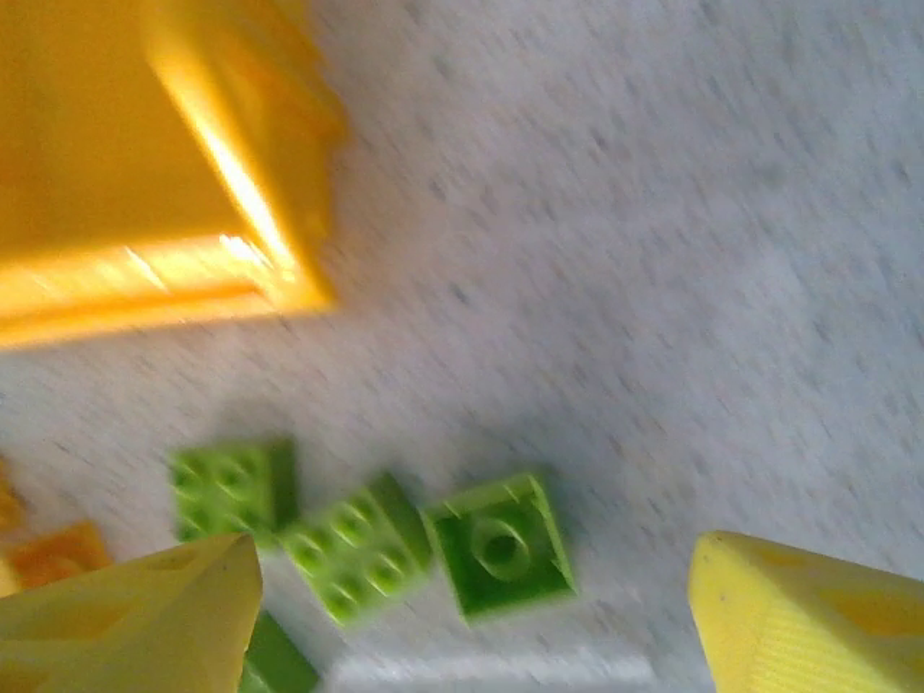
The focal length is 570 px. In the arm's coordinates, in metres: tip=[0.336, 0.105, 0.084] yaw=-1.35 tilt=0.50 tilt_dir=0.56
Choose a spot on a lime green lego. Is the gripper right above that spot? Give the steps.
Lime green lego: at (495, 534)
Spot straight below the gripper: (508, 488)
Gap right in the image ≈ -0.004 m
Gap up in the image ≈ -0.012 m
Image right, in the arm's axes = (cos(yaw), sin(yaw)) = (cos(-1.35), sin(-1.35)) = (0.219, -0.976)
Image up, in the arm's axes = (-sin(yaw), cos(yaw)) = (0.976, 0.219)
Move = gap right * image right + gap up * image up = -0.004 * (0.219, -0.976) + (-0.012) * (0.976, 0.219) = (-0.013, 0.001) m
New position = tip + move = (0.336, 0.105) + (-0.013, 0.001) = (0.323, 0.106) m
Distance to move = sqrt((-0.013)^2 + 0.001^2) = 0.013 m
Lined up (within 0.02 m)? 0.013 < 0.02, so yes
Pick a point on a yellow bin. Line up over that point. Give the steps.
Yellow bin: at (171, 129)
Spot straight below the gripper: (508, 488)
Gap right in the image ≈ -0.108 m
Gap up in the image ≈ 0.108 m
Image right, in the arm's axes = (cos(yaw), sin(yaw)) = (cos(-1.35), sin(-1.35)) = (0.219, -0.976)
Image up, in the arm's axes = (-sin(yaw), cos(yaw)) = (0.976, 0.219)
Move = gap right * image right + gap up * image up = -0.108 * (0.219, -0.976) + 0.108 * (0.976, 0.219) = (0.082, 0.129) m
New position = tip + move = (0.336, 0.105) + (0.082, 0.129) = (0.418, 0.234) m
Distance to move = sqrt(0.082^2 + 0.129^2) = 0.153 m
Already lined up (within 0.02 m)? 0.153 >= 0.02, so no
